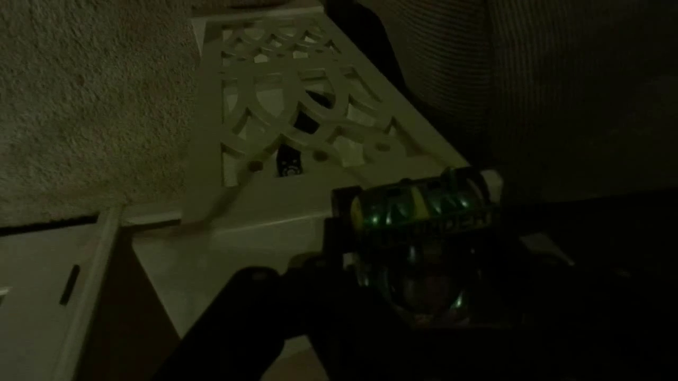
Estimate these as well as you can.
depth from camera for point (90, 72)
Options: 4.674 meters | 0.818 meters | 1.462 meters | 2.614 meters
0.818 meters
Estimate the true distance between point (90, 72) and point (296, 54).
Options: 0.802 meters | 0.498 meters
0.498 meters
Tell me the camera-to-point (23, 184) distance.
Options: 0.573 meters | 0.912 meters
0.912 meters
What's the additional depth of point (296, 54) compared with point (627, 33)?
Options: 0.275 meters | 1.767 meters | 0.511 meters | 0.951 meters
0.275 meters
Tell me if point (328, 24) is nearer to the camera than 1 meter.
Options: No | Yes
Yes
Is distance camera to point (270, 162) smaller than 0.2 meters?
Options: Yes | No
No
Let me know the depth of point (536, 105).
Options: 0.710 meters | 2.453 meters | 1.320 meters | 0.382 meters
0.382 meters
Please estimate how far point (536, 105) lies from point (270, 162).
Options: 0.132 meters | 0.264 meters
0.264 meters
